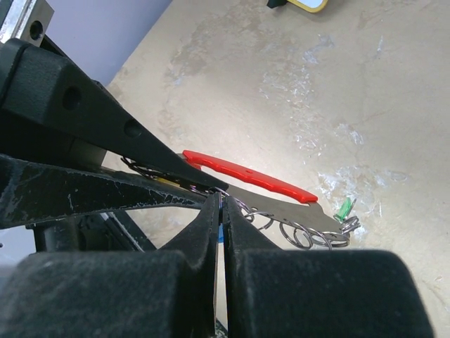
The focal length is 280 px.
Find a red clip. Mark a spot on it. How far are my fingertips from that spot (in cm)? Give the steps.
Where the fingertips would meet: pixel (227, 202), depth ≈ 15.0 cm
Red clip: pixel (235, 170), depth ≈ 22.4 cm
Ahead = object depth - fingertip depth = 22.4 - 15.0 = 7.4 cm
Right of the fingertips ≈ 0.6 cm
Down from the fingertips ≈ -1.7 cm
Straight-line distance = √(ahead² + right² + down²) = √(7.4² + 0.6² + (-1.7)²) = 7.6 cm
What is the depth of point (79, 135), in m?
0.10
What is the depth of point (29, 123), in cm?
9.3
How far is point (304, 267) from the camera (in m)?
0.03
